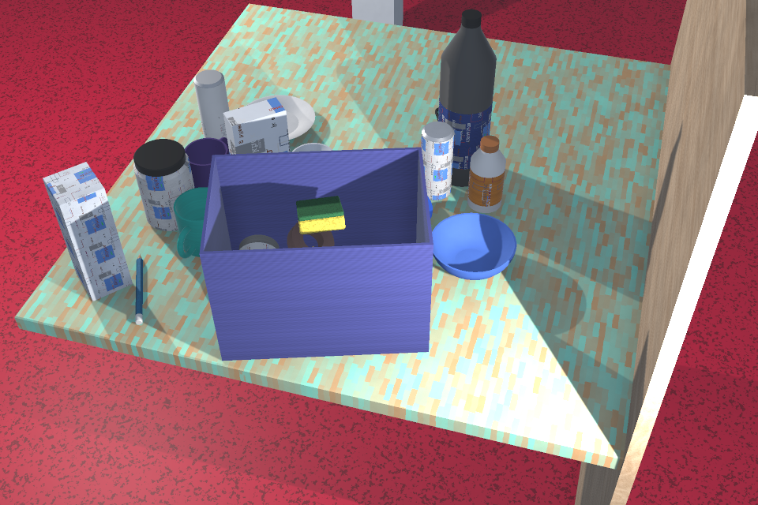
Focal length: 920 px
Point (261, 248) is how far from the can @ (437, 158) in feet? Answer in a sentence.
Answer:
Taking depth into account, the can @ (437, 158) and point (261, 248) are 1.1 feet apart.
Can you tell how far point (287, 397) is from the camera in feet? Answer in a sentence.
Answer:
The camera sees point (287, 397) at a depth of 7.9 feet.
Does the bowl @ (473, 245) appear deeper in the image than point (656, 439)? Return a boolean.
Answer:
False
Please report the distance between the lens and the pencil @ (139, 290). In feet, please. Answer in a sentence.
Answer:
The pencil @ (139, 290) lies at roughly 4.7 feet from the camera.
Tell me the distance between the pencil @ (139, 290) and the box @ (88, 230). In feet, please. Answer in a sentence.
Answer:
The pencil @ (139, 290) and the box @ (88, 230) sit about 0.5 feet from each other.
I need the actual distance from the bowl @ (473, 245) to point (656, 439), not the on-screen one. In feet, please. Answer in a sentence.
Answer:
The 3D distance between the bowl @ (473, 245) and point (656, 439) comes to 3.6 feet.
Give me the range from the camera to the can @ (437, 158). In feet, please. Answer in a sentence.
Answer:
From where the picture was taken, the can @ (437, 158) is about 4.9 feet away.
What distance separates point (261, 248) from the camera in feet? Answer in a sentence.
Answer:
In camera coordinates, point (261, 248) has a depth of 4.4 feet.
